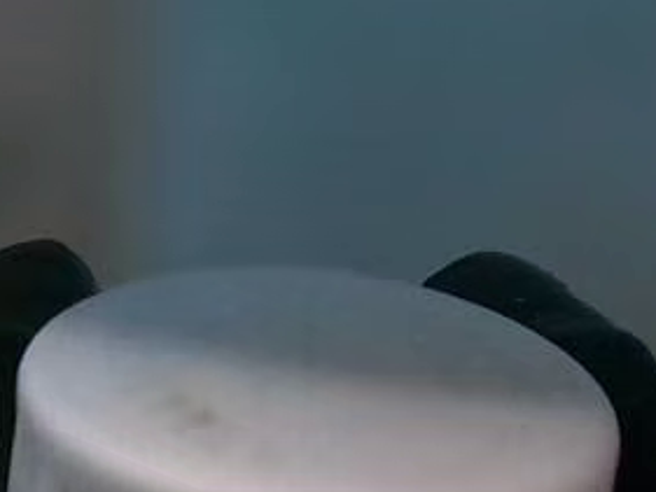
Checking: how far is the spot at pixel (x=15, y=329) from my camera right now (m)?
0.07 meters.
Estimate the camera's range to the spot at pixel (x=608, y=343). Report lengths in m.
0.08 meters.
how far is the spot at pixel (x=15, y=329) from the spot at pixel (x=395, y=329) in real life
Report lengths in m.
0.03 meters.
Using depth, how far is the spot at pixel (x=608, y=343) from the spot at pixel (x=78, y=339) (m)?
0.04 meters.
